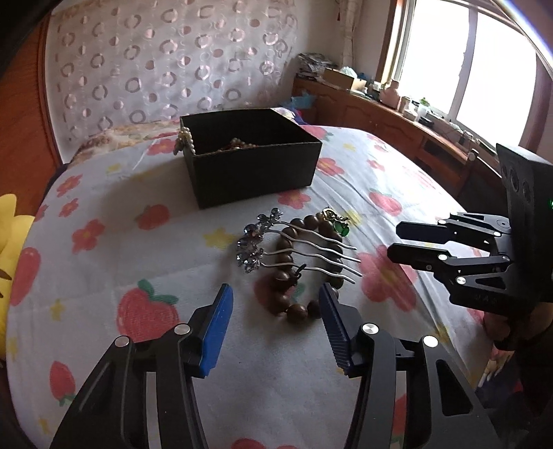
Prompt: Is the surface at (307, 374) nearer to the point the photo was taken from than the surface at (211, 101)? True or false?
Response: True

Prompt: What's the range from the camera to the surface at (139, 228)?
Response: Approximately 16.6 cm

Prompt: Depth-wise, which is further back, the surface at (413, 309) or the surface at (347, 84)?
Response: The surface at (347, 84)

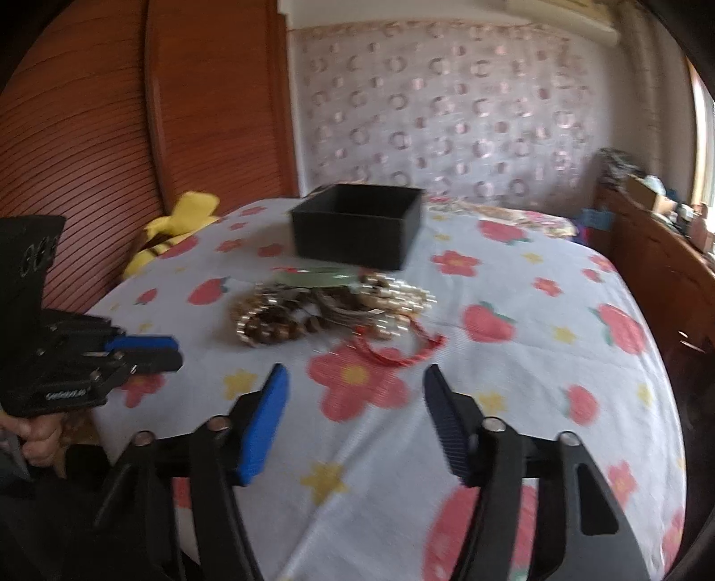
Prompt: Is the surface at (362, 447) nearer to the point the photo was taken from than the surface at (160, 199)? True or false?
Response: True

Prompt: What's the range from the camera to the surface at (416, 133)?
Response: Approximately 175.9 cm

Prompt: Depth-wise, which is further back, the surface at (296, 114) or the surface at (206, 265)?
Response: The surface at (296, 114)

